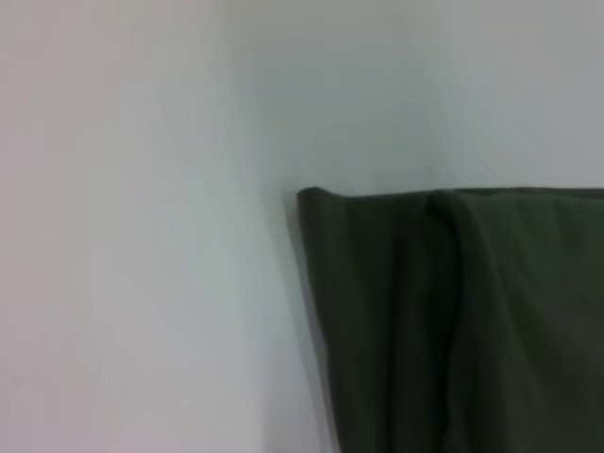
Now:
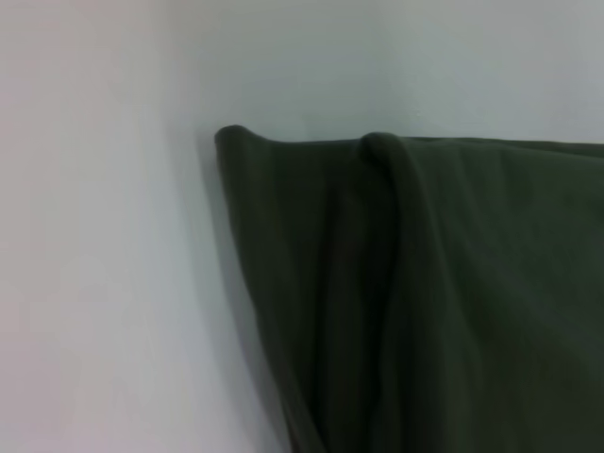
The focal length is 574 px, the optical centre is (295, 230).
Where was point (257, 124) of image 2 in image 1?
[332, 180]
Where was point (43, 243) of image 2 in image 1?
[163, 288]
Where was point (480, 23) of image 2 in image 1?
[531, 79]
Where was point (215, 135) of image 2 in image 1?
[297, 194]
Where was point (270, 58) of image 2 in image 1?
[343, 122]
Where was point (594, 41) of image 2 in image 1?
out of view
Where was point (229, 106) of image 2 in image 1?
[309, 166]
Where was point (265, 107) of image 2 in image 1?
[339, 165]
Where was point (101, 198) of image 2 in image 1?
[207, 249]
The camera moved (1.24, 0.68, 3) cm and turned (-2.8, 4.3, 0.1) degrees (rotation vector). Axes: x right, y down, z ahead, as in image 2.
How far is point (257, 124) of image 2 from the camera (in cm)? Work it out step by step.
In image 1: (332, 180)
Lens distortion: small
Without the rotation = (332, 180) rotated by (2.8, -4.3, -0.1) degrees = (289, 152)
Parallax in x = 289 - 257 = 32 px
Pixels from centre = 289 - 295 = -6 px
Depth = (focal length · move right - pixels from centre · move ahead) / parallax = (574 · 1.24 - (-6) · 3) / 32 = (711.76 - (-18)) / 32 = 729.76 / 32 = 22.8 cm
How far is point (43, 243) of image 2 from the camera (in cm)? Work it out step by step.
In image 1: (163, 288)
Lens distortion: small
Without the rotation = (163, 288) rotated by (2.8, -4.3, -0.1) degrees = (117, 261)
Parallax in x = 117 - 43 = 74 px
Pixels from centre = 117 - 295 = -178 px
Depth = (focal length · move right - pixels from centre · move ahead) / parallax = (574 · 1.24 - (-178) · 3) / 74 = (711.76 - (-534)) / 74 = 1245.76 / 74 = 16.8 cm
